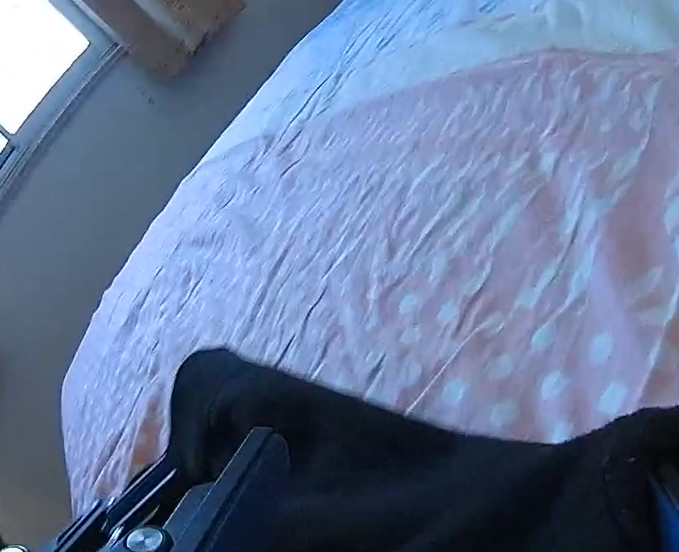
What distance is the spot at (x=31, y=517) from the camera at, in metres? Depth: 1.432 m.
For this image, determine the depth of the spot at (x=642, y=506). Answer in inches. Roughly 3.3 in.
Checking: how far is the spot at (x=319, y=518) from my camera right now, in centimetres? 16.5 cm or so.
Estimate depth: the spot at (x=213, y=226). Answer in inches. Close to 19.4 in.
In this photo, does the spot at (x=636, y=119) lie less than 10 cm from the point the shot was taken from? Nope.
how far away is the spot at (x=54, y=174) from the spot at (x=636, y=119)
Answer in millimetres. I'd say 1624 mm.
